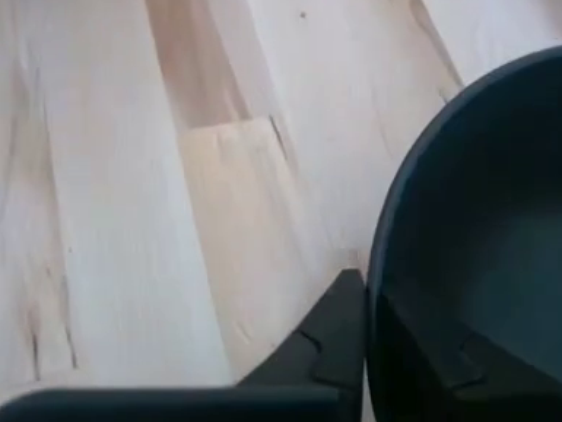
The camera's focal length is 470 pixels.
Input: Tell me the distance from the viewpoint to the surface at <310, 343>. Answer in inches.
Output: 2.8
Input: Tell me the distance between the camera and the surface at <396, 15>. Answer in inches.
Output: 8.8
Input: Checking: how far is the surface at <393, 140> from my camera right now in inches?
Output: 7.7
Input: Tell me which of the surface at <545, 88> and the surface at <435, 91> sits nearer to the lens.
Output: surface at <545, 88>
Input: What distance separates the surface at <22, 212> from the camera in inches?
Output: 6.6
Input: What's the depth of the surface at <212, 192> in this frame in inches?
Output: 7.0
